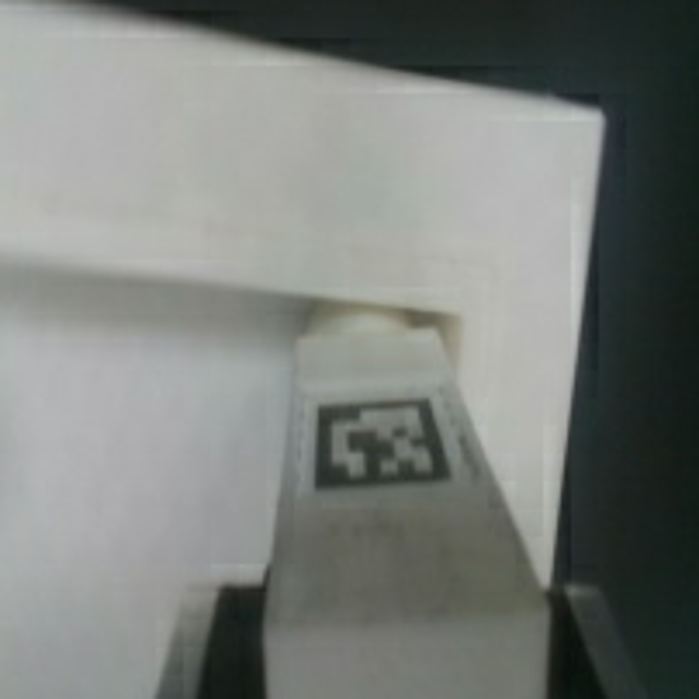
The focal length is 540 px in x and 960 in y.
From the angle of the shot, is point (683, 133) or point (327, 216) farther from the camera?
point (683, 133)

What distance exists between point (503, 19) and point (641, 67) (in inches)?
1.48

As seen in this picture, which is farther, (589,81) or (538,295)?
(589,81)

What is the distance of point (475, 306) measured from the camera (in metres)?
0.118

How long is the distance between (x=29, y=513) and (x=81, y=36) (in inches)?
3.18

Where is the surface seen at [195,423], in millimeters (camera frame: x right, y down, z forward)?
(-41, 11, 146)

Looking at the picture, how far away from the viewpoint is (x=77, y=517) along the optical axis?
0.490 ft

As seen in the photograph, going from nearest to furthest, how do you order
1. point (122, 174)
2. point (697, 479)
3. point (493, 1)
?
point (122, 174) → point (493, 1) → point (697, 479)

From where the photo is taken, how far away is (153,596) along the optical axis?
15.4cm

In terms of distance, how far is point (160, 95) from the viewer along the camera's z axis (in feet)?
0.351

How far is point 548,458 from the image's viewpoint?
0.408 feet

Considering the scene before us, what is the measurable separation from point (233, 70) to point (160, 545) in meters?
0.081

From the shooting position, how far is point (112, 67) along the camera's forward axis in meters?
0.106

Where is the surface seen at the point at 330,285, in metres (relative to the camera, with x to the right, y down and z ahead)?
(-0.004, -0.008, 0.115)

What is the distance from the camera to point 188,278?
0.113 meters

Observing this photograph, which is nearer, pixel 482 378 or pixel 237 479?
pixel 482 378

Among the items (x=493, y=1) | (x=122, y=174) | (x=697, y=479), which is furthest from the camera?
(x=697, y=479)

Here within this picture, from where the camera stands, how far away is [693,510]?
164 millimetres

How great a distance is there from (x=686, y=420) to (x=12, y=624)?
19.4 cm

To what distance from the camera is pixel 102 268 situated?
0.112m

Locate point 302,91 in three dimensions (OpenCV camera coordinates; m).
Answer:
(-0.009, -0.029, 0.108)

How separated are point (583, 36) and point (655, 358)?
56mm
